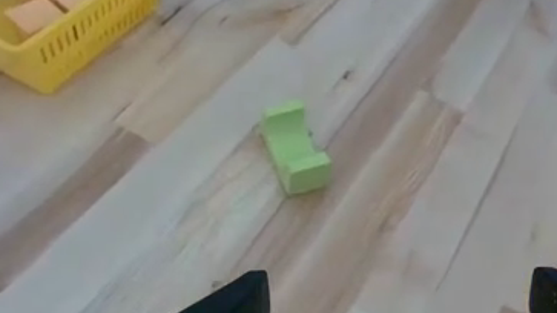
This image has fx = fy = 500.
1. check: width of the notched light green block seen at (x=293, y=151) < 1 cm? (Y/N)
N.
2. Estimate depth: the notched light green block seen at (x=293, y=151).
Around 35 cm.
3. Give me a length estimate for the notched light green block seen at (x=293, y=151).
Around 6 cm.
